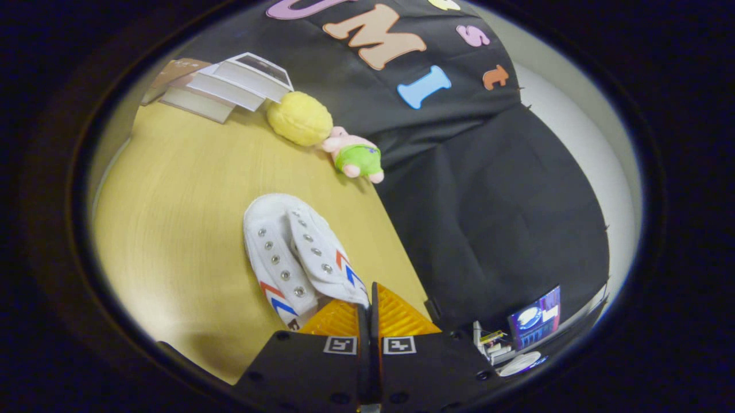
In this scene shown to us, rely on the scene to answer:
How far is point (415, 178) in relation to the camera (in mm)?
1035

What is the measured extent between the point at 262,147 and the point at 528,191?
3.497ft

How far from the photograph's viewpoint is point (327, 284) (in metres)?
0.119

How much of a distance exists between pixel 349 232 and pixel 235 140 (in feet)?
0.954

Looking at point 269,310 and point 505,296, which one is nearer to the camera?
point 269,310

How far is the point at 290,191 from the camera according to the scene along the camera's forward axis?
290mm

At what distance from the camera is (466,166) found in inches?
36.48

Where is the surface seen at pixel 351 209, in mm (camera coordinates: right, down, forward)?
(-45, -12, 433)

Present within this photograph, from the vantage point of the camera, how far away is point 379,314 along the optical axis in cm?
9.8

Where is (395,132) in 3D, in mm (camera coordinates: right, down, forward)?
(120, -457, 835)

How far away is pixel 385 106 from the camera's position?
0.705 m

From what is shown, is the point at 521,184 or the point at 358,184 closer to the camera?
the point at 358,184

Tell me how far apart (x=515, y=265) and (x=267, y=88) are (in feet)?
3.493

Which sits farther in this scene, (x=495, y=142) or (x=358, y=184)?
(x=495, y=142)

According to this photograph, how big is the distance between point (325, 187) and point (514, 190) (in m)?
0.893

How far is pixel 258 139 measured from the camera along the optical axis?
0.867ft

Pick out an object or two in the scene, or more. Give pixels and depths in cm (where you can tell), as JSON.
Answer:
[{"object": "yellow plush toy", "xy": [300, 119], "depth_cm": 29.5}, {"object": "white shoe", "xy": [298, 258]}, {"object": "storage box", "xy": [229, 86]}, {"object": "tabletop", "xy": [172, 229]}]

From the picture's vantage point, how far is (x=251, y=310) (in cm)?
13.1
